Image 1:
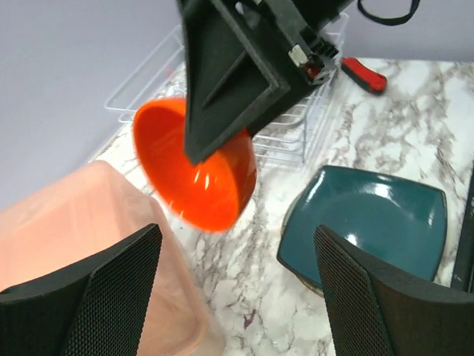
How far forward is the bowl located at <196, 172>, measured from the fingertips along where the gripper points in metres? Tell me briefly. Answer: 0.098 m along the approach axis.
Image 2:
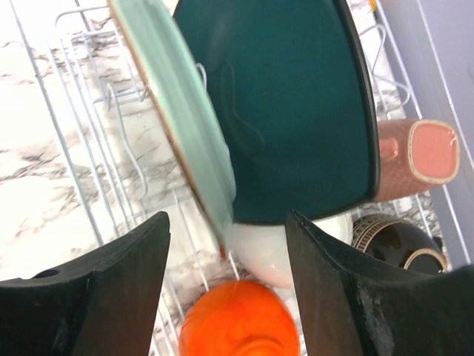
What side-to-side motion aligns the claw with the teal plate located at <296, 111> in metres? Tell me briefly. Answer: My estimate is 0.037 m to the right.
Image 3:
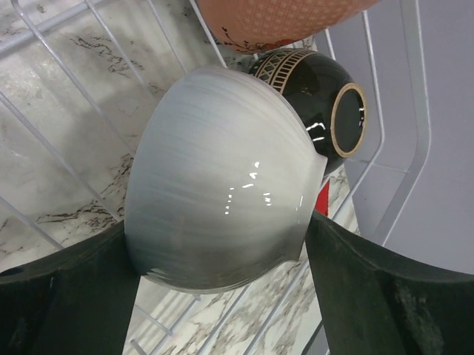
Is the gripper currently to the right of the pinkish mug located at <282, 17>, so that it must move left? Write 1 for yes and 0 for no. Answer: 0
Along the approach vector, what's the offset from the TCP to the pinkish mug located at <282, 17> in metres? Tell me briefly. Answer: About 0.089 m, forward only.
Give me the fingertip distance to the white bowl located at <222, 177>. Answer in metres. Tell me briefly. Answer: Close to 0.052 m.
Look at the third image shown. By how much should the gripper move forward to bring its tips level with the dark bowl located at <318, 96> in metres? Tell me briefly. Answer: About 0.082 m.
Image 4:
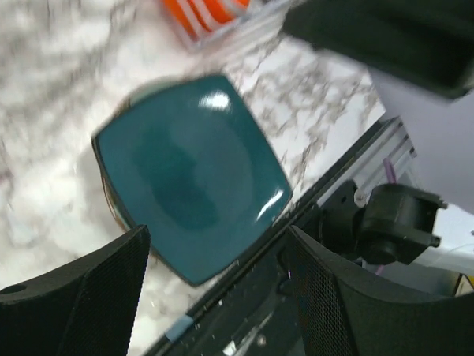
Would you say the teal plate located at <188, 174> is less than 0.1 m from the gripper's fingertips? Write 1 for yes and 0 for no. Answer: 0
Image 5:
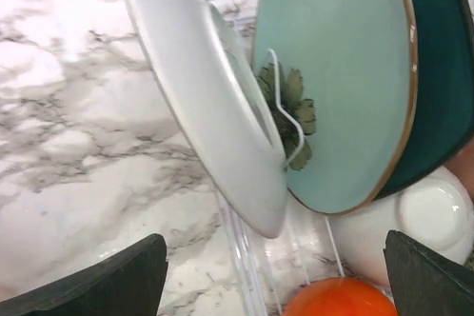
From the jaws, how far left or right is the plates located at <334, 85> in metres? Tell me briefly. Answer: 0.038 m to the right.
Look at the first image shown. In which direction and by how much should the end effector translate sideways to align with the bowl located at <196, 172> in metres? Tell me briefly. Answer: 0.038 m to the left to line up with the bowl located at <196, 172>.
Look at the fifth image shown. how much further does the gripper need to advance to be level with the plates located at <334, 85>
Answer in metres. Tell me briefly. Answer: Approx. 0.144 m.
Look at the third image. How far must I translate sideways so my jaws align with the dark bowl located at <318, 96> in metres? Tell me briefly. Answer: Something like 0.059 m to the right.
